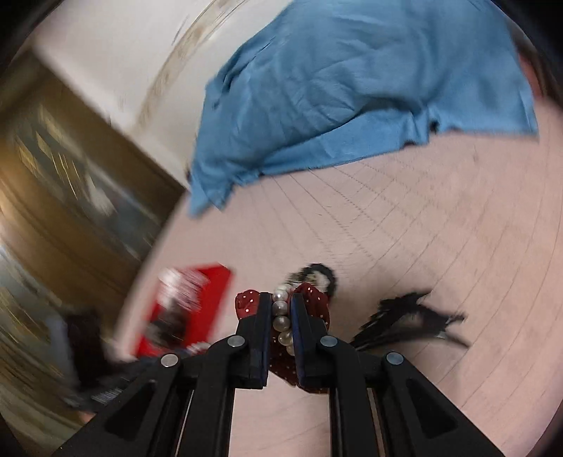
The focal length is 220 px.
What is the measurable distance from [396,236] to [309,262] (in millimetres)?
114

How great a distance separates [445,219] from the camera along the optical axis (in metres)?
0.181

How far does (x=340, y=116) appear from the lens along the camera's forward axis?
34.1 cm

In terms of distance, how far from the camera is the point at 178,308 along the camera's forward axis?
13.66 inches

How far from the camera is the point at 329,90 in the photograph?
0.306 meters

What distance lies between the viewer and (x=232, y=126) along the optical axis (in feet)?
1.595

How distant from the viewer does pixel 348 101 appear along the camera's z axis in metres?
0.309

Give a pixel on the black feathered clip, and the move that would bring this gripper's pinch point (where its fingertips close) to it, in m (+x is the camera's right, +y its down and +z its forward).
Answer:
(404, 316), offset (0.096, 0.020, 0.010)

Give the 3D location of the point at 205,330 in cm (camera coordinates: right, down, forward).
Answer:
(-11.1, 13.5, 30.0)

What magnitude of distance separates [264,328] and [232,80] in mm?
790

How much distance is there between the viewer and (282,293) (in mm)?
128

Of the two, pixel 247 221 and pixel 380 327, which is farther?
pixel 247 221

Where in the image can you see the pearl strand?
(282, 316)

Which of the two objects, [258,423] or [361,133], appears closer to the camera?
[258,423]

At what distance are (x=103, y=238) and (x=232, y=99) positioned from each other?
0.984 meters

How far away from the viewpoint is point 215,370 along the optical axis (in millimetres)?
61

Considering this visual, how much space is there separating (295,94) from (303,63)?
0.218 feet

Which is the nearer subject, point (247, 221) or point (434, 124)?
point (434, 124)

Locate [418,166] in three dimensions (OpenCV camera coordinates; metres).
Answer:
(0.195, -0.107, 0.241)
